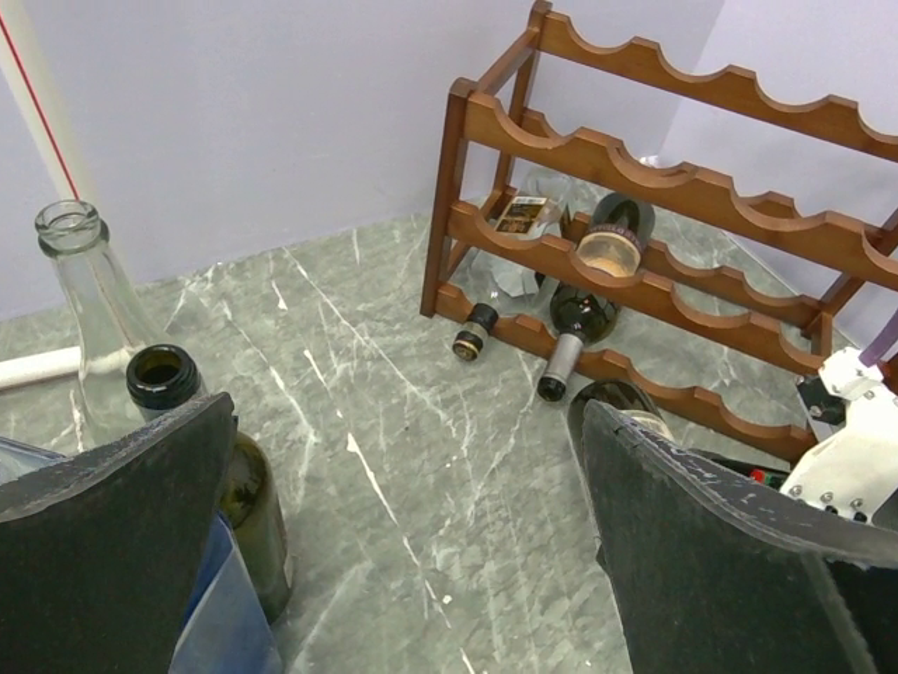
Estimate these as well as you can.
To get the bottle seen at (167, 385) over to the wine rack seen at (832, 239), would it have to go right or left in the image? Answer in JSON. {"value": "right"}
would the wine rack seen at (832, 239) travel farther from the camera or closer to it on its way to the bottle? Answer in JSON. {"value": "closer"}
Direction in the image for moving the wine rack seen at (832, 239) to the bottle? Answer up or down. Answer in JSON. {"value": "down"}
